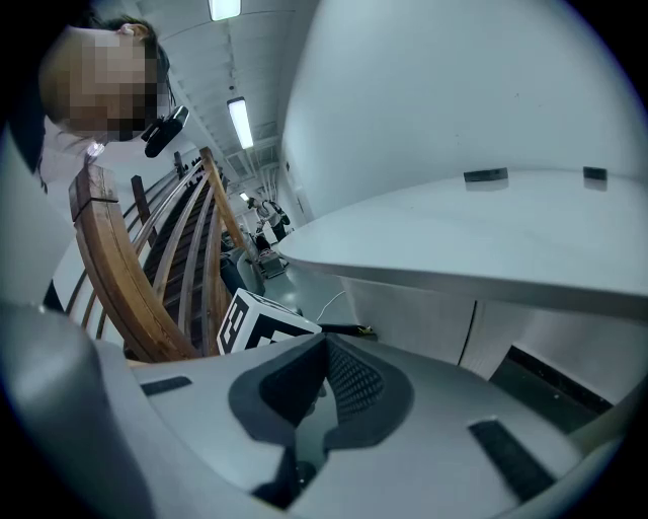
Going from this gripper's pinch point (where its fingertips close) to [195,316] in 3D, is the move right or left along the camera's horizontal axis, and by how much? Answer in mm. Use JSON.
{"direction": "left", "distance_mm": 919}

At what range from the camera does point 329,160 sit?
127.3 cm

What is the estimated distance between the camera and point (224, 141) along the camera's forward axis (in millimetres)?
2074

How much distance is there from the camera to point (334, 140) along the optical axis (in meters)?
1.05

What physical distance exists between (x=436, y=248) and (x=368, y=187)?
3.510 ft

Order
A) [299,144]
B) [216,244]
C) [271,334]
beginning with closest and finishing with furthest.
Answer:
[271,334] → [216,244] → [299,144]

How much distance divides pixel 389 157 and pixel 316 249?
2.766 feet

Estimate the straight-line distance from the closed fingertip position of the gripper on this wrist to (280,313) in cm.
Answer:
3.7

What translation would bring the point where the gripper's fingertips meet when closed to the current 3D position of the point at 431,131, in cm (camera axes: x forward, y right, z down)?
(31.4, 40.8, -54.5)

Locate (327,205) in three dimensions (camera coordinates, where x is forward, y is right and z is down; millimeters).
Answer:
(1819, -9, -651)

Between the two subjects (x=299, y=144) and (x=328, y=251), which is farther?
(x=299, y=144)

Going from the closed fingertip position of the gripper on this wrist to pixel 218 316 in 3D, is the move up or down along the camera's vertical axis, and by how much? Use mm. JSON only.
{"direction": "down", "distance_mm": 403}

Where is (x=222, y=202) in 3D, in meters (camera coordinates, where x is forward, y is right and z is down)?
(1.959, -1.600, -0.844)

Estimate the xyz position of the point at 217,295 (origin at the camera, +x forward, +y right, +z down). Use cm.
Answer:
(112.0, -95.1, 32.0)

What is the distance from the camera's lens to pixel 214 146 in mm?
1859

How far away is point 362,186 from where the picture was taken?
3.360 ft

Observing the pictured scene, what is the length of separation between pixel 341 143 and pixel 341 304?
1322 millimetres

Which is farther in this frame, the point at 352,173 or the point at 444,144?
the point at 352,173

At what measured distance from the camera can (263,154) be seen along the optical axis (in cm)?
306.5

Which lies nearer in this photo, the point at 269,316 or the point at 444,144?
the point at 269,316

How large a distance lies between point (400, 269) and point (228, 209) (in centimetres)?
260.8

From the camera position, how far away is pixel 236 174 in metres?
3.39

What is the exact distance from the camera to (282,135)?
7.074ft

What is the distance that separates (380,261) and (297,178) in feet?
9.41

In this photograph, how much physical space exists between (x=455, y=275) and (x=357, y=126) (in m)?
1.09

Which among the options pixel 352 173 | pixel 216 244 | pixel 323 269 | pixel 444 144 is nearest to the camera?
pixel 323 269

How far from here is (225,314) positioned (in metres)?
1.11
